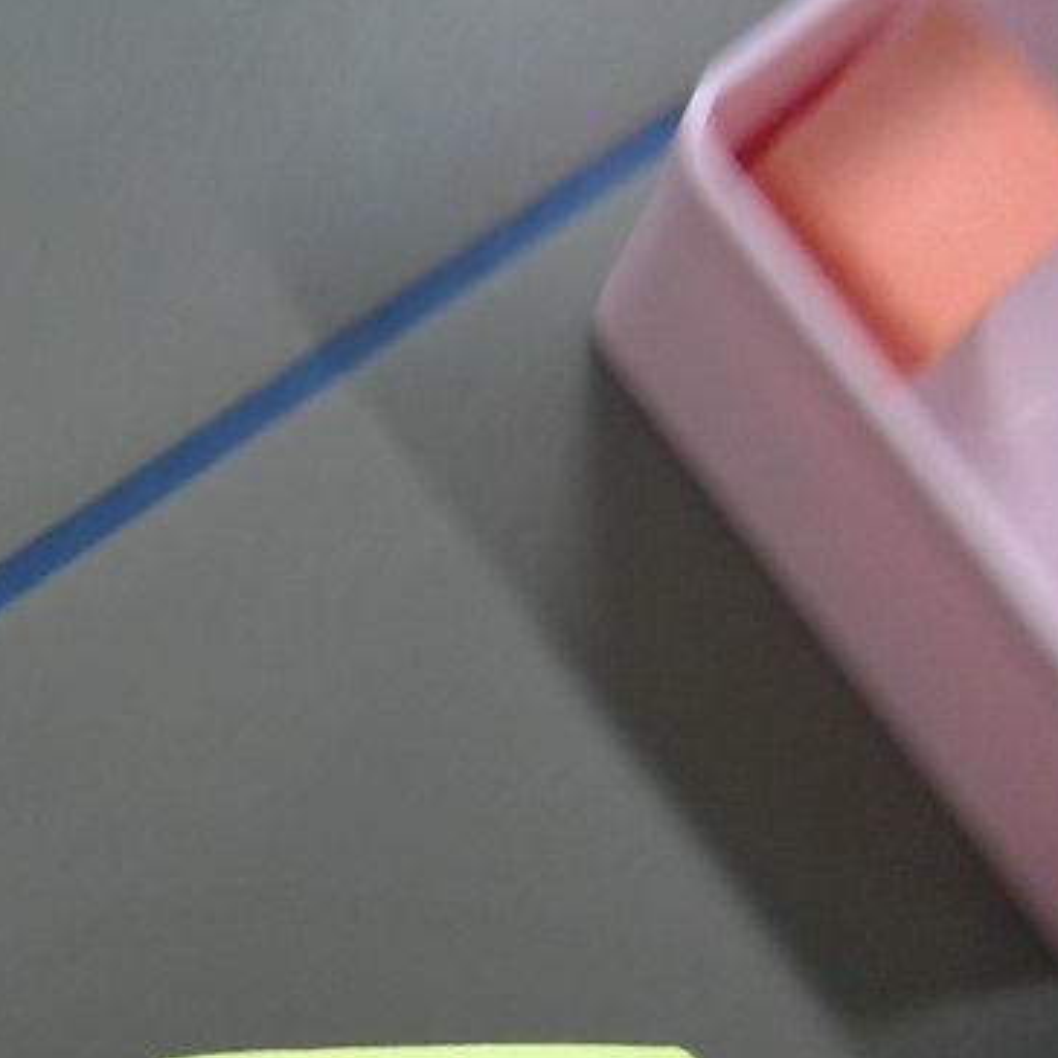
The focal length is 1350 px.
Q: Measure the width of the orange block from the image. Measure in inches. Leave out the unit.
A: 2.5
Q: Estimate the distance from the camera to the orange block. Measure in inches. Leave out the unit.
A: 11.5
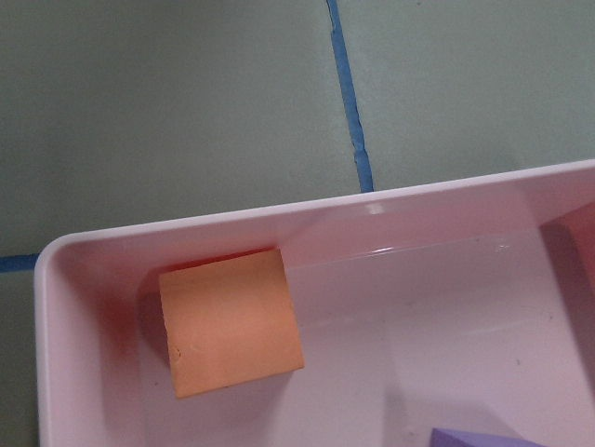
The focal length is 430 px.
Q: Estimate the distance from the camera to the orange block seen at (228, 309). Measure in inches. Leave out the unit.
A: 8.3
